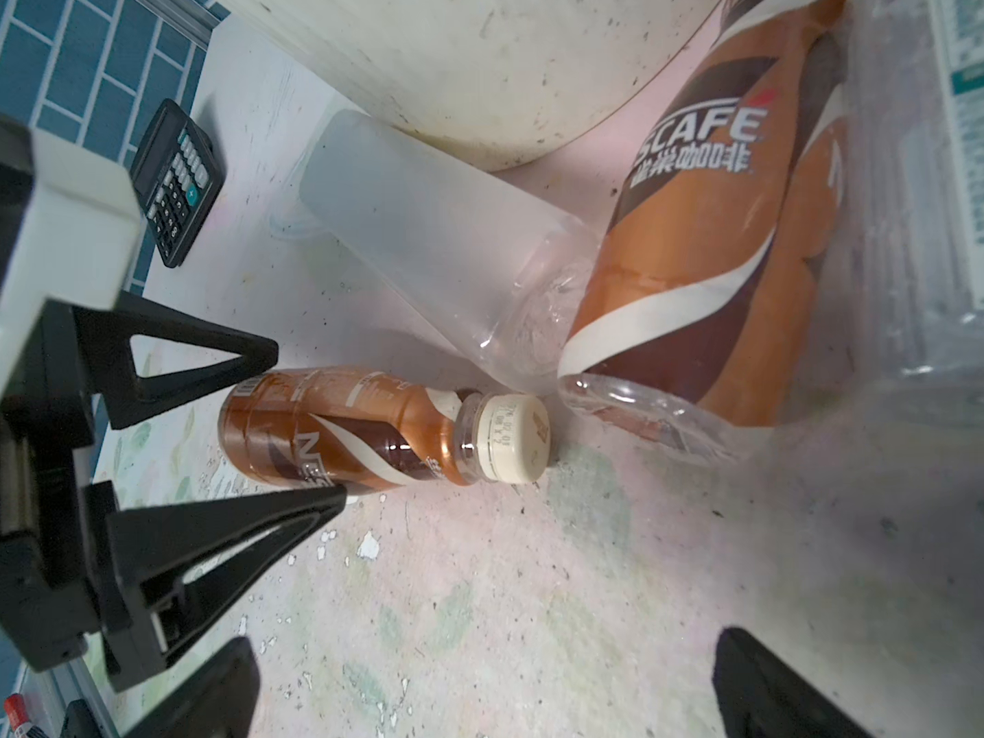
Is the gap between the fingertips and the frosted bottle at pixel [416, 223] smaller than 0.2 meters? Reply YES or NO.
YES.
